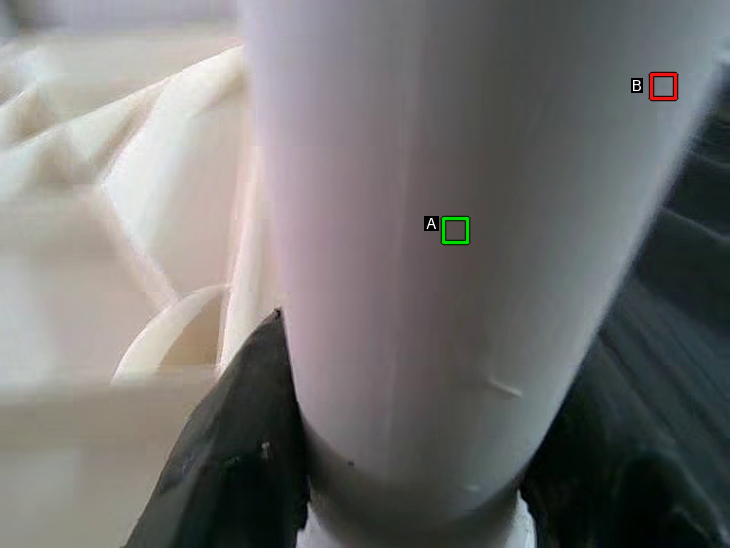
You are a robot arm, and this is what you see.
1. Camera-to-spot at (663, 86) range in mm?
49 mm
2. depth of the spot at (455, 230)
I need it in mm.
55 mm
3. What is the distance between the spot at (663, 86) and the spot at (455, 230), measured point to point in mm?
26 mm
